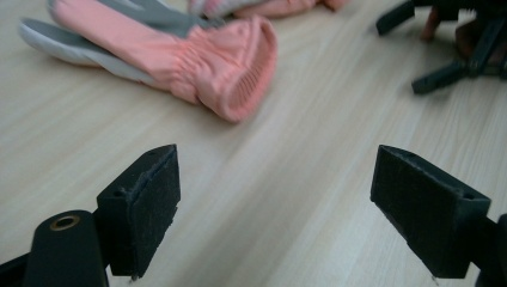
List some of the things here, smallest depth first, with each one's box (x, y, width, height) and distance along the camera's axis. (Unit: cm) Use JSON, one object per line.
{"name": "black plastic stand", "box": [0, 145, 181, 142], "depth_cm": 7.9}
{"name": "pink and gray glove", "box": [54, 0, 223, 122], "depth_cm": 18.7}
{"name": "black plastic stand", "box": [377, 0, 130, 94], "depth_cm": 24.0}

